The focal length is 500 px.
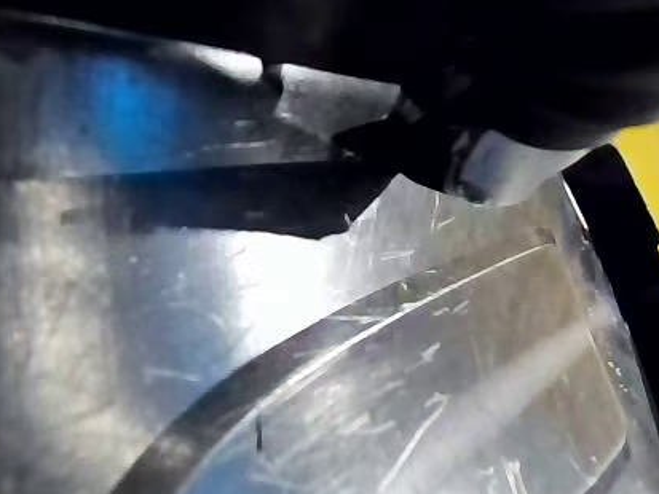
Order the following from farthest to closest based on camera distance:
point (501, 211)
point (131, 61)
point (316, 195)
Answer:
point (501, 211) > point (316, 195) > point (131, 61)

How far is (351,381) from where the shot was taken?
127 mm

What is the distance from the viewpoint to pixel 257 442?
0.110m

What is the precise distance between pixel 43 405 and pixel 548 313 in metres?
0.162

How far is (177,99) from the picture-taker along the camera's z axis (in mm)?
100

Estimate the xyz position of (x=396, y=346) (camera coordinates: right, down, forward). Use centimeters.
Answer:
(1.8, 2.7, 13.6)

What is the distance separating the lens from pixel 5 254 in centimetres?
8.6

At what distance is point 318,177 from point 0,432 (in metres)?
0.084

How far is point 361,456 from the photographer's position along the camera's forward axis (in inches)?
4.98

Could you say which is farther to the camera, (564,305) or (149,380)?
(564,305)

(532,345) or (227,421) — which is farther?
(532,345)

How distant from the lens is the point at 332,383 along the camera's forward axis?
12.4 cm

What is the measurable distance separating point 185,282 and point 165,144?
3.0 centimetres

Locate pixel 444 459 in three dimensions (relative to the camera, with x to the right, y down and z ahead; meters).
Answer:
(0.031, 0.059, 0.142)

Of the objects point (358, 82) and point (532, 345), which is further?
point (532, 345)

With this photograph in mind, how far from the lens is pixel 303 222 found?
0.120 metres

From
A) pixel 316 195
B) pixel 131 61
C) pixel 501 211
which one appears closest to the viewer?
pixel 131 61

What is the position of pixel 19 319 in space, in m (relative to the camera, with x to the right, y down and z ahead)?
(-0.057, 0.013, 0.086)

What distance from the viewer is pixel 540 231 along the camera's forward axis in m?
0.181

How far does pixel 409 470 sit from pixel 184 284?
79 millimetres

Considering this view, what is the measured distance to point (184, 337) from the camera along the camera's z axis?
105 millimetres

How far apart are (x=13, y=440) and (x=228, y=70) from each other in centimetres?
8.2
